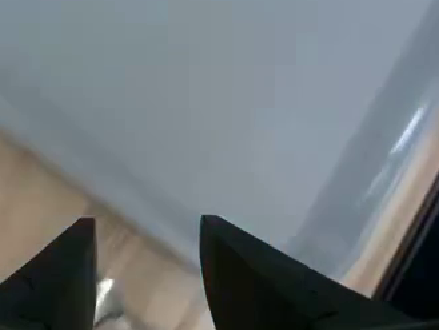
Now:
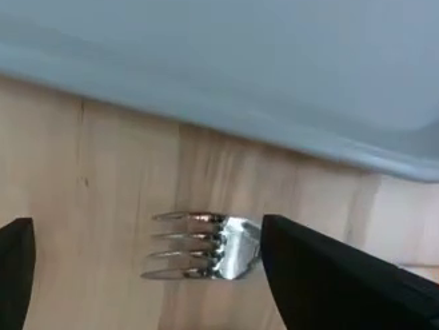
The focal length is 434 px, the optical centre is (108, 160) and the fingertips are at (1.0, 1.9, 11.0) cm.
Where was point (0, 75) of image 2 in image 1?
out of view
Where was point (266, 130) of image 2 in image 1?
[153, 224]
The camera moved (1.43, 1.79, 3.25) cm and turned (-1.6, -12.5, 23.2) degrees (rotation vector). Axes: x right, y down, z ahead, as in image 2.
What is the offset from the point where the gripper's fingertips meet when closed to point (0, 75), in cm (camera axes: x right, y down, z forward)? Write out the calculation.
Match in image 1: out of view, so can't triangulate
Depth ≈ 13.7 cm
Right of the camera = (x - centre x) × depth / focal length = (0 - 108) × 13.7 / 434 = -3.4 cm
Down from the camera = (y - centre y) × depth / focal length = (75 - 160) × 13.7 / 434 = -2.7 cm
Offset = (right, down, depth) - fingertips = (-3.4, -2.7, 13.7) - (1.0, 1.9, 11.0) = (-4.4, -4.6, 2.7) cm
Would the fingertips close on that exact spot? no
